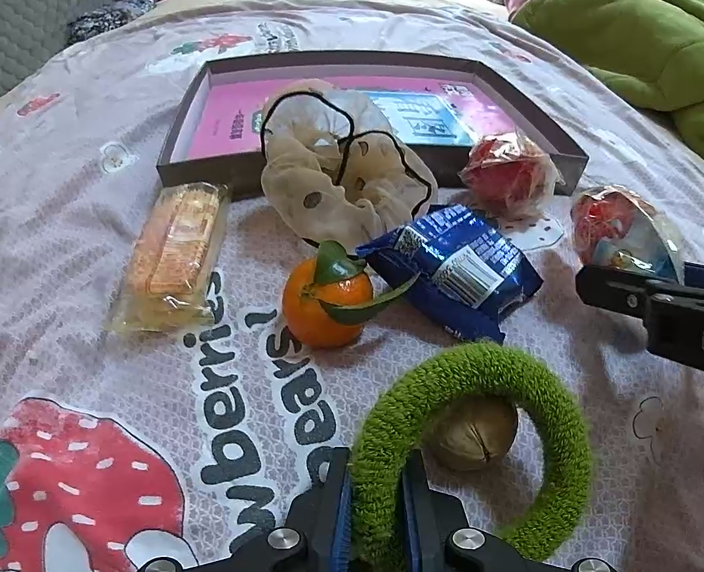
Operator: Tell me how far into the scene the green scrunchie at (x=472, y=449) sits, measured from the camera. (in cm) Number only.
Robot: 10.7
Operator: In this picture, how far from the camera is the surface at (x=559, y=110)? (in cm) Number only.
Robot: 40.1
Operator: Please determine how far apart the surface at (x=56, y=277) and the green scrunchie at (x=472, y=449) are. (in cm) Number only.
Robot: 22.4
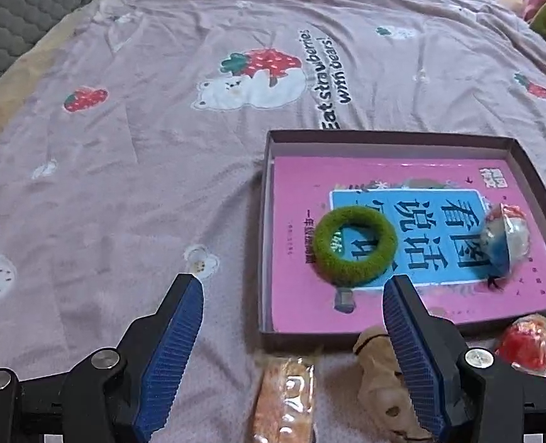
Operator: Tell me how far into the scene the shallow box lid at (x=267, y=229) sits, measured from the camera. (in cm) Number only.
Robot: 34.8
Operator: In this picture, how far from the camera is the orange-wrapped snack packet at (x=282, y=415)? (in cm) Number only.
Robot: 24.0
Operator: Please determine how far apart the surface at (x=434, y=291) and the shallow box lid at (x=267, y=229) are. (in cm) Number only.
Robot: 15.8
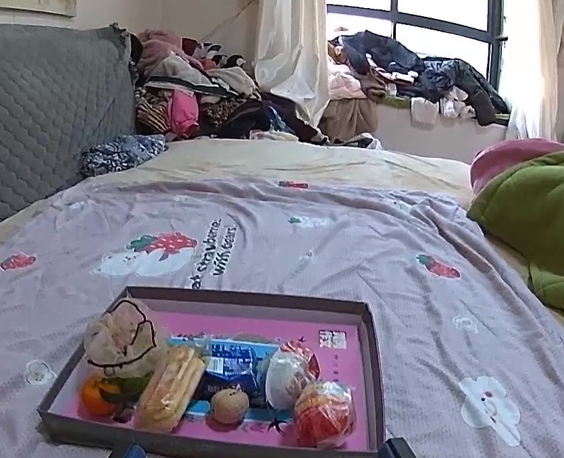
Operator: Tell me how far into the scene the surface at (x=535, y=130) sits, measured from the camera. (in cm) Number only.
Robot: 239.6
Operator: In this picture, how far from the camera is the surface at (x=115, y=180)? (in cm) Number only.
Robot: 117.7
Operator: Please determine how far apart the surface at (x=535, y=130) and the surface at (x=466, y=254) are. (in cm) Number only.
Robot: 234.7
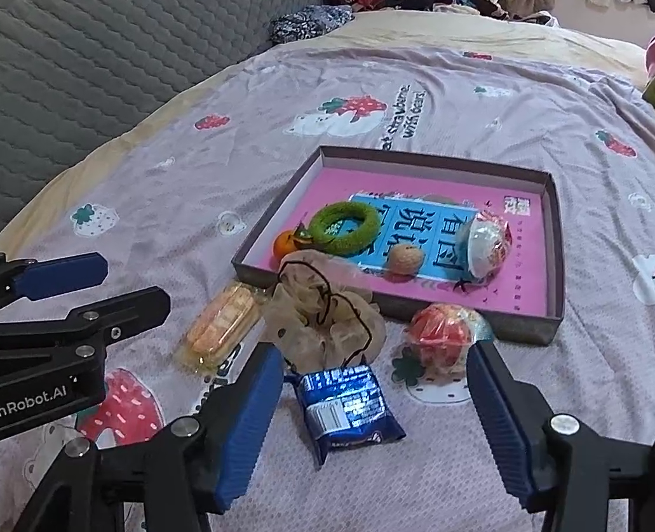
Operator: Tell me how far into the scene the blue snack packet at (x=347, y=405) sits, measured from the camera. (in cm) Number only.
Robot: 24.4
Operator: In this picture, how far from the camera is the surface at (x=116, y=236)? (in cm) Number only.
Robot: 46.1
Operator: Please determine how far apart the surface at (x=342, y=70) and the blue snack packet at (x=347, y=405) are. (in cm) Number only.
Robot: 75.3
